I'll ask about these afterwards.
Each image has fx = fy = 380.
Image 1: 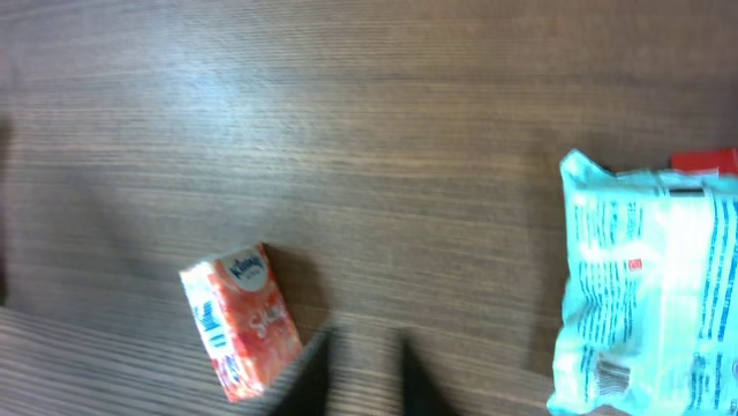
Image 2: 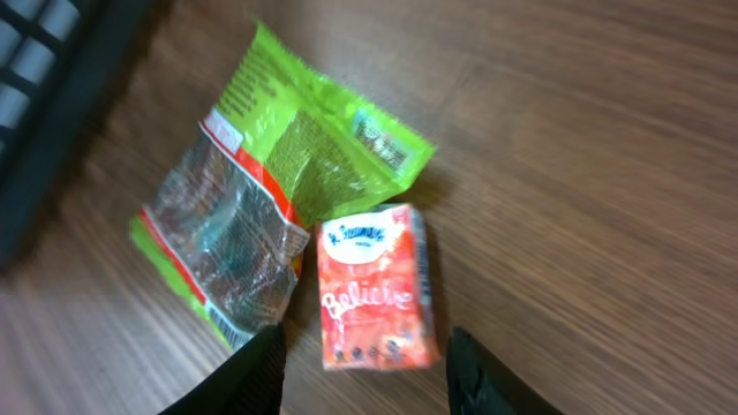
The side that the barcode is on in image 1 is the right.
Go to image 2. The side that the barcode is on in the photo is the left.
